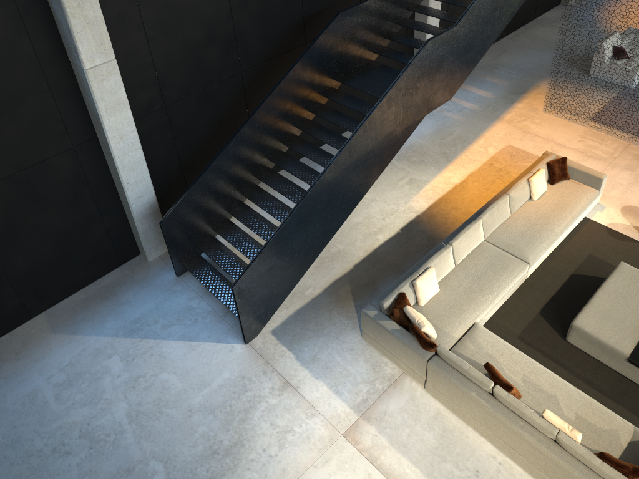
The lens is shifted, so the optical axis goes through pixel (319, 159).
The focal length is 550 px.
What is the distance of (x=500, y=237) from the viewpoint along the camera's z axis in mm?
8029

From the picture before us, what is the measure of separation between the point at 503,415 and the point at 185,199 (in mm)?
4880

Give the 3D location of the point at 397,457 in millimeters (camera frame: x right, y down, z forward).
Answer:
(854, 3252, 5974)

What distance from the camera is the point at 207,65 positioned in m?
8.29

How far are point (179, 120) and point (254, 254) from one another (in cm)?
234

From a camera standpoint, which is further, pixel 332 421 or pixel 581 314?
pixel 581 314

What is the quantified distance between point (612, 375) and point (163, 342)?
18.7ft

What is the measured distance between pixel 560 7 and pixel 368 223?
10712 mm

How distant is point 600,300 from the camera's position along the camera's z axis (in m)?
6.99

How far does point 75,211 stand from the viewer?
25.3ft

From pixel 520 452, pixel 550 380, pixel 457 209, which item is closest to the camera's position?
pixel 520 452

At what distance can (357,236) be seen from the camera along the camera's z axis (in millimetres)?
8807

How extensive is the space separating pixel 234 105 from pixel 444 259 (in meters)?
4.11

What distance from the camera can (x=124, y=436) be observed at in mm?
6382

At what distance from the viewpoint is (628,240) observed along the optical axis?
8.31 meters

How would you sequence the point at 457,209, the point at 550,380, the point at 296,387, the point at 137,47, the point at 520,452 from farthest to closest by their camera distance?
the point at 457,209 > the point at 137,47 > the point at 296,387 > the point at 550,380 > the point at 520,452

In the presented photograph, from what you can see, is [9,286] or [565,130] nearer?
[9,286]

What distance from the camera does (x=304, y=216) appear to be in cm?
707

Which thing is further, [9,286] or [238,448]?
[9,286]

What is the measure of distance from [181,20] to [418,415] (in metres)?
5.96

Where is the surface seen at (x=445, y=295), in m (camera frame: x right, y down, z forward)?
(1.66, 1.80, 7.23)

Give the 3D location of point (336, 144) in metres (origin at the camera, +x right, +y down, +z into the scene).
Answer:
(0.25, -0.23, 8.42)

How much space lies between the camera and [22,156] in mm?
6882
